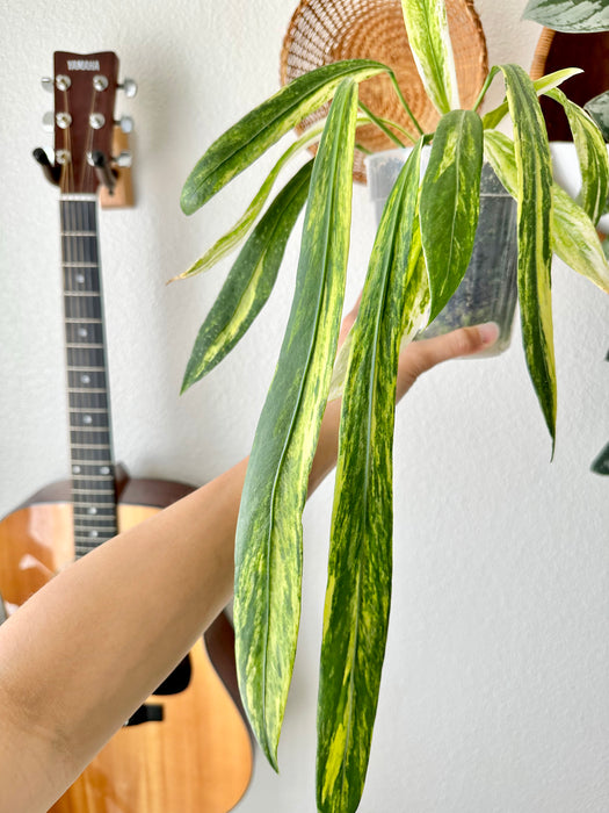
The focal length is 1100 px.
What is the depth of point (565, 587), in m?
1.269
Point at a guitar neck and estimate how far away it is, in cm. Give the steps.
Pixel: (87, 375)
Edges: (77, 194), (94, 546)
Apparent size = sqrt((94 - 77)^2 + (546 - 194)^2) = 352 px
Physical size ≈ 38.0 cm
Distance from the camera = focal length * physical size / apparent size = 1100 * 38.0 / 352 = 118.8 cm
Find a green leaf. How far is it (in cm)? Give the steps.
Pixel: (290, 437)
Edges: (272, 762), (350, 79)
Apparent size = sqrt((350 - 272)^2 + (762 - 79)^2) = 687 px
Physical size ≈ 42.0 cm
Distance from the camera = focal length * physical size / apparent size = 1100 * 42.0 / 687 = 67.2 cm
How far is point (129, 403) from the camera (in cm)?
130.0
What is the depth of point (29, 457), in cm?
132.4
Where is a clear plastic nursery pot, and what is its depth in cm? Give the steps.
Pixel: (486, 254)
Edges: (405, 148), (509, 340)
Apparent size = sqrt((509 - 405)^2 + (340 - 148)^2) = 218 px
Physical size ≈ 17.3 cm
Distance from the camera = focal length * physical size / apparent size = 1100 * 17.3 / 218 = 87.3 cm
